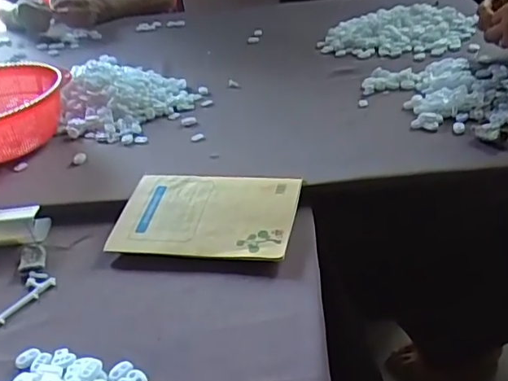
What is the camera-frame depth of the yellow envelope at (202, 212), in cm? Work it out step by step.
Opposite edges: (121, 212), (294, 220)
Real span across the view ≈ 20.1 cm
Span in the image = √((294 - 121)² + (220 - 212)²) = 173 px
Focal length ≈ 530 px
Distance from the camera = focal length × real span / span in the image = 530 × 20.1 / 173 = 61.6 cm
